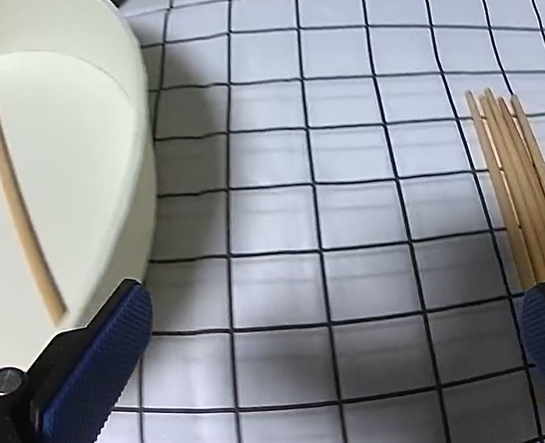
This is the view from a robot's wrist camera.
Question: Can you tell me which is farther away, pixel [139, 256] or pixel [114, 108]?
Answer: pixel [114, 108]

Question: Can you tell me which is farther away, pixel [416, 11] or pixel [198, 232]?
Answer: pixel [416, 11]

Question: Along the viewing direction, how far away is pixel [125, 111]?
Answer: 26.0 centimeters

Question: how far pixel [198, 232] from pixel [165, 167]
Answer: 4.8 centimeters

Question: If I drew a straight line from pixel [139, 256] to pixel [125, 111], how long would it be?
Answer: 10.0 centimeters

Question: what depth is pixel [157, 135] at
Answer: 28.0 centimeters

